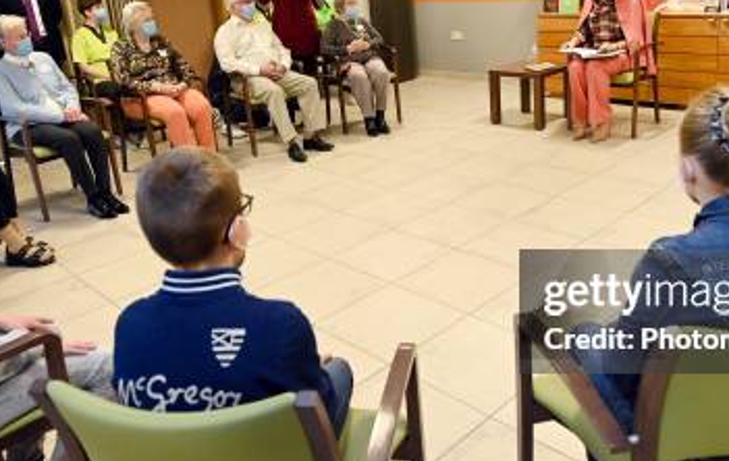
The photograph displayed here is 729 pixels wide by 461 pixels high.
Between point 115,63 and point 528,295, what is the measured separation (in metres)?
3.31

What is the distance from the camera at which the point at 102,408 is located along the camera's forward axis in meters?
0.99

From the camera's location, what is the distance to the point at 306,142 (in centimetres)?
523

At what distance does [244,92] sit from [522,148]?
199cm

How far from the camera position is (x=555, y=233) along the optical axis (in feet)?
10.9

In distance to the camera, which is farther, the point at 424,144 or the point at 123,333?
the point at 424,144

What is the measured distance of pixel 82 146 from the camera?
161 inches

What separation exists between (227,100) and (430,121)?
5.29ft

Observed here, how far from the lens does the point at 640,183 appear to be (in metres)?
3.87

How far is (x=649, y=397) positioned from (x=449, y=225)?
2506 mm

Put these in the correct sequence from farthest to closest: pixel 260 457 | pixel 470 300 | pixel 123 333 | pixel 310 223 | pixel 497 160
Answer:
pixel 497 160 → pixel 310 223 → pixel 470 300 → pixel 123 333 → pixel 260 457

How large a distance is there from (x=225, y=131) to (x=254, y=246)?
2089 mm

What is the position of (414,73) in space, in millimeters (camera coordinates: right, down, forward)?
(560, -1752, 7836)

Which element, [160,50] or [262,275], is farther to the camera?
[160,50]

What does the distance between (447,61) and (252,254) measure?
483cm

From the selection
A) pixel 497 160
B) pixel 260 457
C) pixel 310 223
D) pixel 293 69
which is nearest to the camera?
pixel 260 457

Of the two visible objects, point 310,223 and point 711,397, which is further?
point 310,223

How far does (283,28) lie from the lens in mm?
5779

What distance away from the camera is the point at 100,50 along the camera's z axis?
5.27 metres

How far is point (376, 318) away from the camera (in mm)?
2737

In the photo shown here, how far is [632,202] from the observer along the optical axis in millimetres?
3613

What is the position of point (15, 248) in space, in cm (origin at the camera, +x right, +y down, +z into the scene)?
(-168, 8, 358)

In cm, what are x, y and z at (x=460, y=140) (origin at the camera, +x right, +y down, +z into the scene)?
(69, -65, 509)
